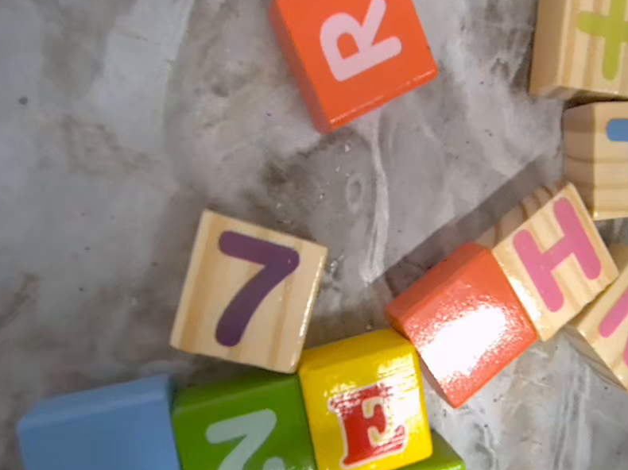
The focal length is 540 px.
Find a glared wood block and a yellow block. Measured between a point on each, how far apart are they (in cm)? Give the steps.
Glared wood block: pixel (599, 2), depth ~ 13.9 cm
Yellow block: pixel (361, 376), depth ~ 12.8 cm
Gap in the image plane ~ 10.8 cm
Depth gap = 13.9 - 12.8 = 1.1 cm
Distance = sqrt(gap in the image plane**2 + depth gap**2) = sqrt(10.8**2 + 1.1**2) = 10.9 cm
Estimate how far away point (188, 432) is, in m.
0.122
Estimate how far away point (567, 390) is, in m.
0.169
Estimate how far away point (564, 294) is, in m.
0.147
